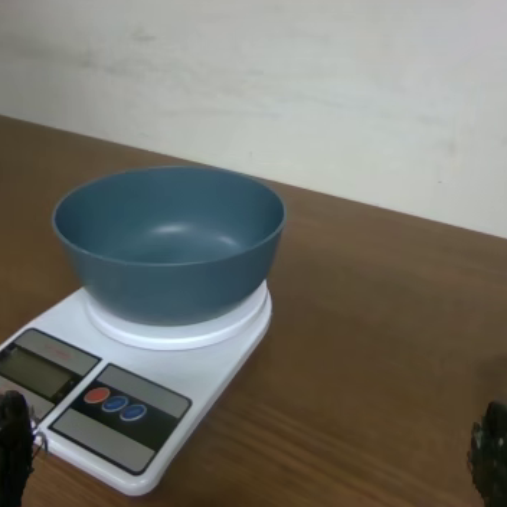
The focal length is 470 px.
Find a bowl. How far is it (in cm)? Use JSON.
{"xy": [169, 229], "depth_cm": 42.4}
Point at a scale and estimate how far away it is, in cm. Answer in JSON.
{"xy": [121, 380], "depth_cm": 30.4}
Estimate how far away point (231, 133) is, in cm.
68.6
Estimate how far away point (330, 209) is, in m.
0.617
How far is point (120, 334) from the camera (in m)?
0.327
